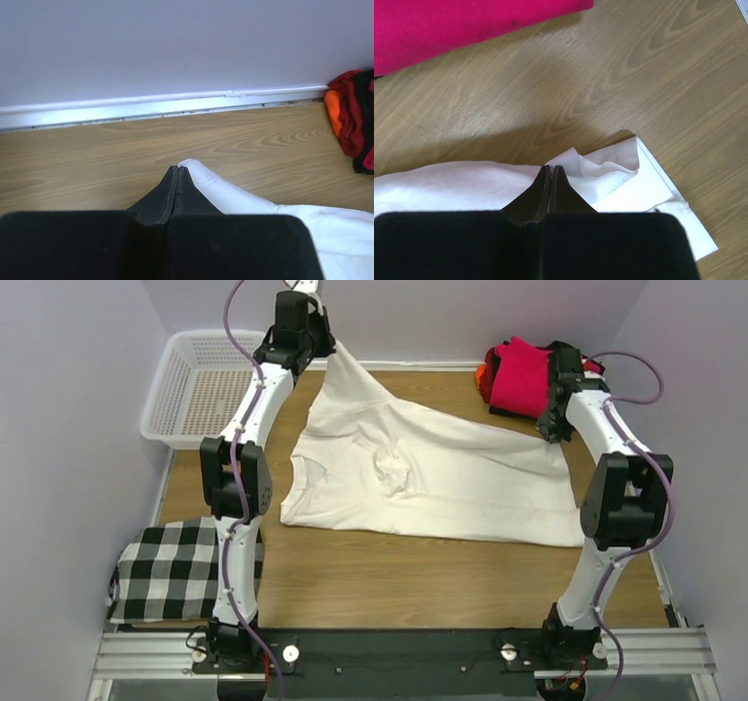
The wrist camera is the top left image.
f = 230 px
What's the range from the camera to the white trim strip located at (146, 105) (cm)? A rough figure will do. 38 centimeters.
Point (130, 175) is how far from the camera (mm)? 331 millimeters.
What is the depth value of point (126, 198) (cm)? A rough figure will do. 32 centimeters.
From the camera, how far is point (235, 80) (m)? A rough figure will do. 0.39 meters.
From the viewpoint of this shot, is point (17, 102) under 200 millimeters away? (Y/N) N.
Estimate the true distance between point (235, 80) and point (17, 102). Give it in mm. 328 millimeters.
